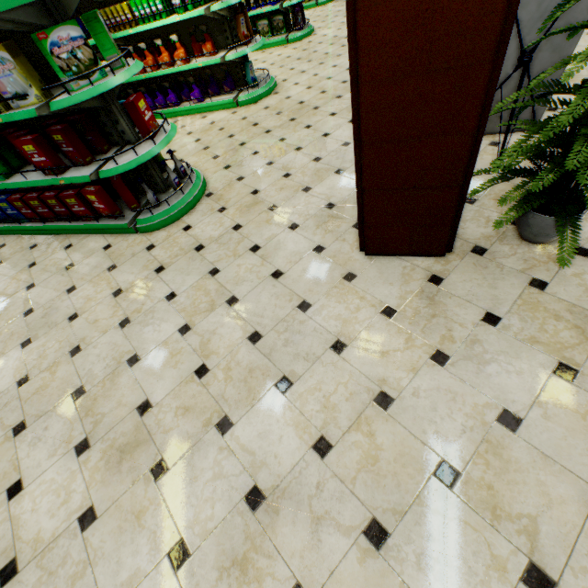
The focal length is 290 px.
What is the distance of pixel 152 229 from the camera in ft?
11.0

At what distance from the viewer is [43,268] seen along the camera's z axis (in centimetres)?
340

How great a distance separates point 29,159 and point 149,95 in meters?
3.88

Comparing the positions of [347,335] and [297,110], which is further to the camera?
[297,110]

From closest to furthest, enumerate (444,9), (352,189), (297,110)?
(444,9) → (352,189) → (297,110)

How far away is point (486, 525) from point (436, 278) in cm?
144

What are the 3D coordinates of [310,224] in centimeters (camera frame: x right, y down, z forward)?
(16, -68, 287)

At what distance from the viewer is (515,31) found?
93.9 inches

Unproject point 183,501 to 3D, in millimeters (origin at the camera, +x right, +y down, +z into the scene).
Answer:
(-611, 1143, 1622)

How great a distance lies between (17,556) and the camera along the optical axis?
5.34 feet

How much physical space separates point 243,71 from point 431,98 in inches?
206

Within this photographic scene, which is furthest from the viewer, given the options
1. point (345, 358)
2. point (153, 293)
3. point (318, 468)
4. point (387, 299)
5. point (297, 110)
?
point (297, 110)

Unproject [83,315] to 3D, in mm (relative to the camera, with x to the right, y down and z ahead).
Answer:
(-1974, 202, 2752)

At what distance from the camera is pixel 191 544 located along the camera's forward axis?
1.49 meters

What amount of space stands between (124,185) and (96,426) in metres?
2.53

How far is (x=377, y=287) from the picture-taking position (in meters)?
2.24

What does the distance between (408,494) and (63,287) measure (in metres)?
3.57

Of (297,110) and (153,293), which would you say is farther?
(297,110)

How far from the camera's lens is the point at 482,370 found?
1709 millimetres

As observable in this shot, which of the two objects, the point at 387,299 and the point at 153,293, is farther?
the point at 153,293

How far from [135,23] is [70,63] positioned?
358 centimetres

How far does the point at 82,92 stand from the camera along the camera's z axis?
244cm

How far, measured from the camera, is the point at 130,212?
3.48 m
